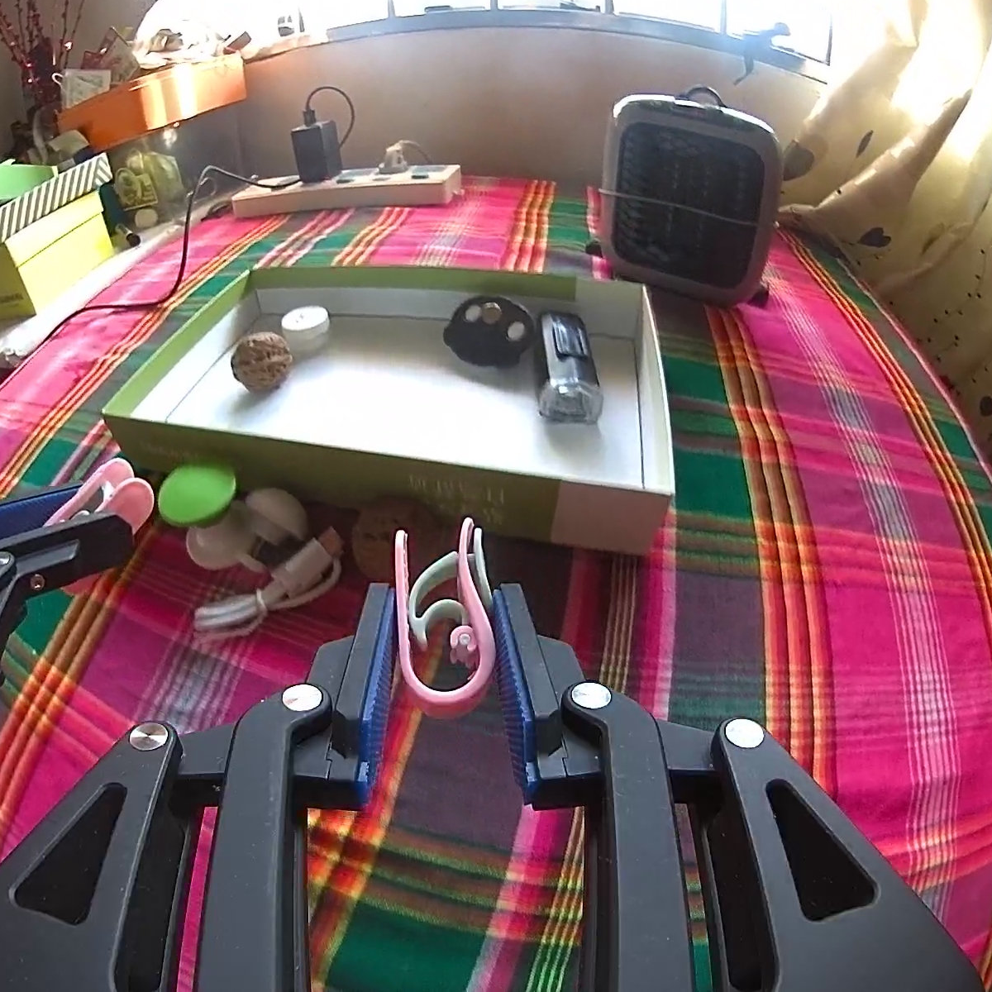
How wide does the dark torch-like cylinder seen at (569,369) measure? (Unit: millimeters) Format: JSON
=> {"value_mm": 23}
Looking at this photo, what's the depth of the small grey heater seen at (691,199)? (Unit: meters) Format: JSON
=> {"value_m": 0.252}
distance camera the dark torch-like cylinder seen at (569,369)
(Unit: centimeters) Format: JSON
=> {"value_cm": 21.4}
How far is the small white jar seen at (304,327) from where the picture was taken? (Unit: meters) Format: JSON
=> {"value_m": 0.261}
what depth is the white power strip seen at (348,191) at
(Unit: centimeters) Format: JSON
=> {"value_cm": 45.9}
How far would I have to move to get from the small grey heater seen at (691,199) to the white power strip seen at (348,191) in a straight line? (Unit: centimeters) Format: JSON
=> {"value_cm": 34.3}
